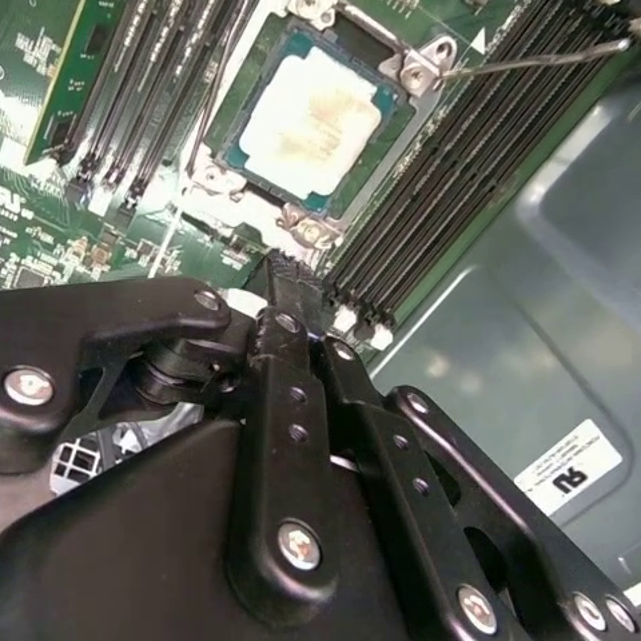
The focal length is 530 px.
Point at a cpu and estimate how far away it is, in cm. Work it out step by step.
Location: (307, 120)
Edge pixels: (276, 191), (349, 61)
Size in the image = sqrt((349 - 276)**2 + (191 - 61)**2) = 149 px
Actual size ~ 5.4 cm
Distance from the camera = focal length * actual size / size in the image = 530 * 5.4 / 149 = 19.2 cm
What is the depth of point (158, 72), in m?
0.192
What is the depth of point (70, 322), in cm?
8.5
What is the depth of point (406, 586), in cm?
7.0
